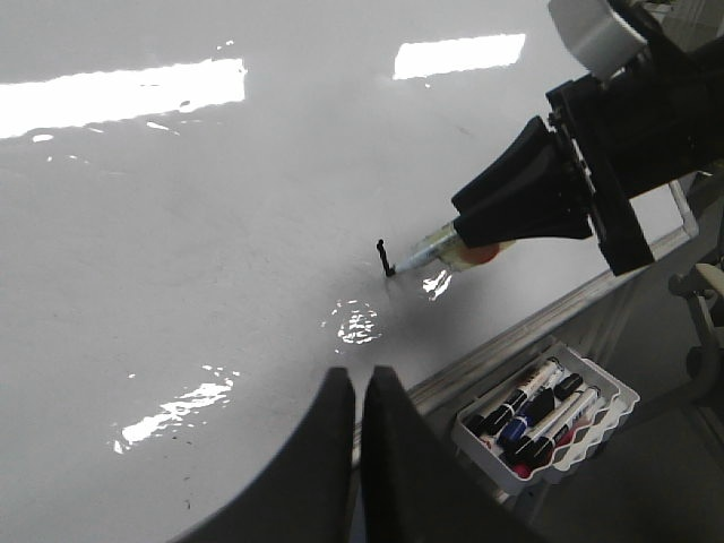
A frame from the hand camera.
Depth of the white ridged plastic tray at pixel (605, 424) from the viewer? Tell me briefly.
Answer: 0.615 m.
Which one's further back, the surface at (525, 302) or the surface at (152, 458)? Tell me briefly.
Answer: I'd go with the surface at (525, 302).
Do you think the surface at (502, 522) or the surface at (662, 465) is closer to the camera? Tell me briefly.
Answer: The closer one is the surface at (502, 522).
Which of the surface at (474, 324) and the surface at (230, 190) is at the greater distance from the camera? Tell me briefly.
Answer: My answer is the surface at (474, 324).
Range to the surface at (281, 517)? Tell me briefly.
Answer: Approximately 0.064 m.
